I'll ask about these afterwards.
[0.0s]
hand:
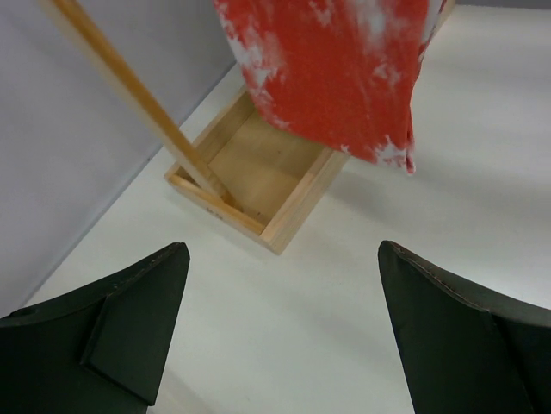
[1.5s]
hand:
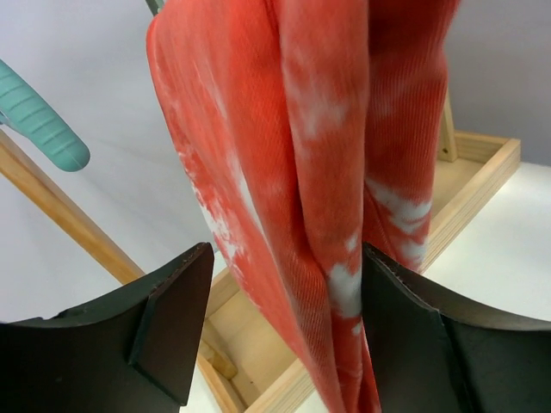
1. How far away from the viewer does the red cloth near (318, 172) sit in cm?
around 9.6 centimeters
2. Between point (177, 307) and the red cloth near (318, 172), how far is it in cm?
around 5.9 centimeters
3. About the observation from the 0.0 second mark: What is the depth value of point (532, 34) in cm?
around 53.9 centimeters
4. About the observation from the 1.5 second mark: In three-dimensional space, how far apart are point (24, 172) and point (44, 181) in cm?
around 2.1 centimeters
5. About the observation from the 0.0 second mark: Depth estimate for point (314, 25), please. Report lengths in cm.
around 25.5 centimeters
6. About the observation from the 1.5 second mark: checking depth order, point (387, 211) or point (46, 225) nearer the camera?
point (387, 211)
